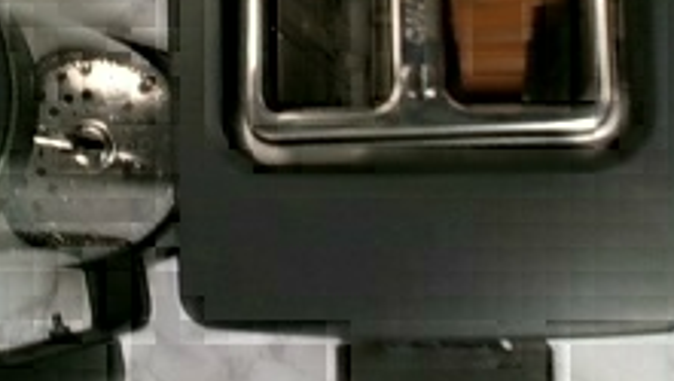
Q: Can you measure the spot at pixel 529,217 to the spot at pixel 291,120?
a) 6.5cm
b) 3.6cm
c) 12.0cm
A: a
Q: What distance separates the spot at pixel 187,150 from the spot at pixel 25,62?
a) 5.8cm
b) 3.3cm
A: a
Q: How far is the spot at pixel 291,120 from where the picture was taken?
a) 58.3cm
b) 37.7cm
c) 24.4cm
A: c
